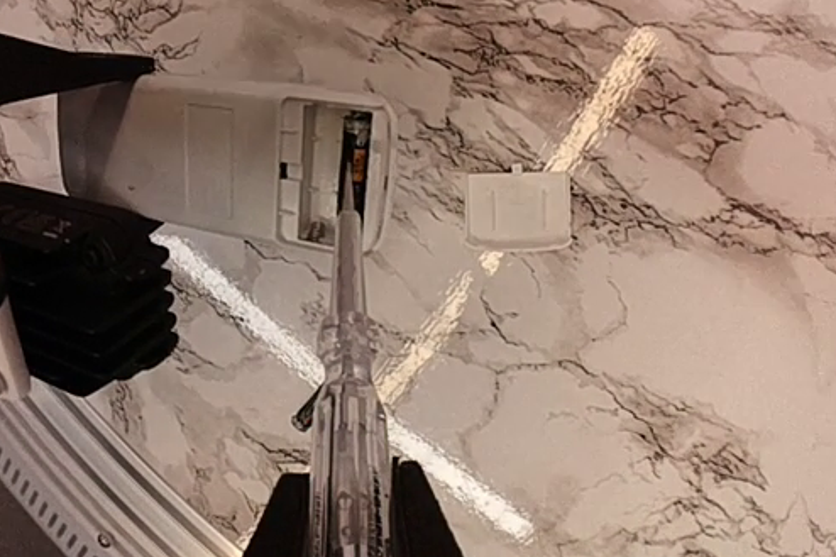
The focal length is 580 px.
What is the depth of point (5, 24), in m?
0.369
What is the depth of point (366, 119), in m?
0.174
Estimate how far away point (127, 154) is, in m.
0.200
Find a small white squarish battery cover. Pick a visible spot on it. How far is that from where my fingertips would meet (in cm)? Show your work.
Where the fingertips would meet: at (346, 490), depth ≈ 9.4 cm
Small white squarish battery cover: at (518, 210), depth ≈ 25.7 cm
Forward = object depth − fingertip depth = 25.7 − 9.4 = 16.3 cm
Right of the fingertips ≈ 8.2 cm
Down from the fingertips ≈ -4.6 cm
Distance = √(forward² + right² + down²) = √(16.3² + 8.2² + (-4.6)²) = 18.8 cm
